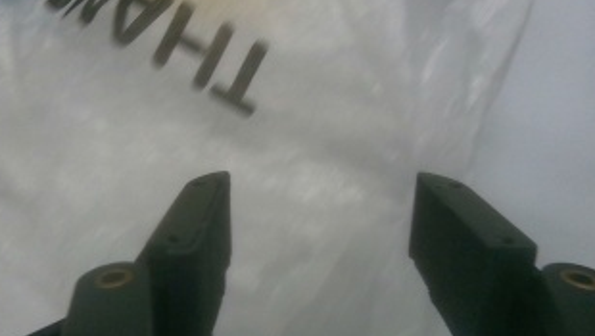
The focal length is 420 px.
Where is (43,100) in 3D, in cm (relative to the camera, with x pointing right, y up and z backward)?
(-11.2, 3.0, -18.0)

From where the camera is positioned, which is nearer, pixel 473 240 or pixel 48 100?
pixel 473 240

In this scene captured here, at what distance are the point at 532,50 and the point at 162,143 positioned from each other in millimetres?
191

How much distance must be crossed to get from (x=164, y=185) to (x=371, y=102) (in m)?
0.101

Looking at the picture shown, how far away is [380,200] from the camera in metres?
0.176

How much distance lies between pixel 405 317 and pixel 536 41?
6.41 inches

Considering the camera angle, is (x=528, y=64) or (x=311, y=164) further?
(x=528, y=64)

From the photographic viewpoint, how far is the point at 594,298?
6.2 centimetres

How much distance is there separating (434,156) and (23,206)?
0.566 ft

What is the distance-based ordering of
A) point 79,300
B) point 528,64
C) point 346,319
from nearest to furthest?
point 79,300 < point 346,319 < point 528,64

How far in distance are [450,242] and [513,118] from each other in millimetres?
142

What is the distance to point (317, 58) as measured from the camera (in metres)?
0.204

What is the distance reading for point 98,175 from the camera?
16.9 centimetres

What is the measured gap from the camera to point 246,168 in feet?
0.580

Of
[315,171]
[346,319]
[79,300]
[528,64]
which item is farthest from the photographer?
[528,64]

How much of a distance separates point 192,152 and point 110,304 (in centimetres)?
12.2

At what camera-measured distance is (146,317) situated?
5.7cm

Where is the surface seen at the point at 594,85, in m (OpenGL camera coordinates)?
(0.148, 0.041, -0.212)

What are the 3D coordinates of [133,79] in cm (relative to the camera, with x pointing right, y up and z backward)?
(-7.5, 4.0, -18.8)

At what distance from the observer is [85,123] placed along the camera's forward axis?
17.7 centimetres

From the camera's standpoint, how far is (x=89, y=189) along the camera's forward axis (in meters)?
0.166

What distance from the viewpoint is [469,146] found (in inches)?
7.56

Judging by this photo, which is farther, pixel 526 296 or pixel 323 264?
pixel 323 264
